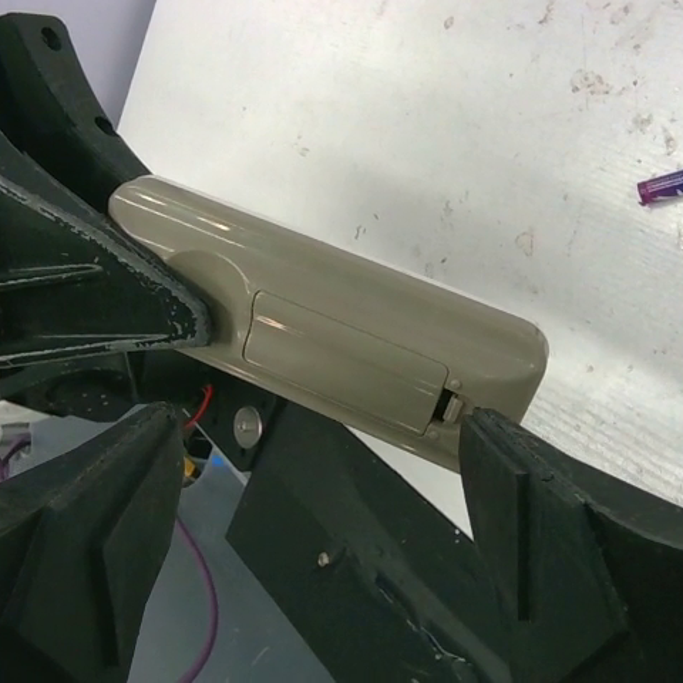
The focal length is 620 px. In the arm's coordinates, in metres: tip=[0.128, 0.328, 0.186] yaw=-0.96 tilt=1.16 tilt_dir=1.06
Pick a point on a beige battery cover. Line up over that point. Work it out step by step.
Beige battery cover: pixel (343, 333)
Going straight down, the gripper lands at: (380, 415)
Gap right in the picture ≈ -0.003 m
Gap up in the picture ≈ 0.022 m
Picture right, in the arm's axes = (cos(yaw), sin(yaw)) = (cos(-0.96), sin(-0.96)) = (0.574, -0.819)
Picture up, in the arm's axes = (-sin(yaw), cos(yaw)) = (0.819, 0.574)
Move = gap right × picture right + gap up × picture up = -0.003 × (0.574, -0.819) + 0.022 × (0.819, 0.574) = (0.016, 0.015) m
New position = tip + move = (0.128, 0.328) + (0.016, 0.015) = (0.144, 0.343) m
Distance to move = √(0.016² + 0.015²) = 0.022 m
Lined up already (within 0.02 m)? 0.022 ≥ 0.02, so no
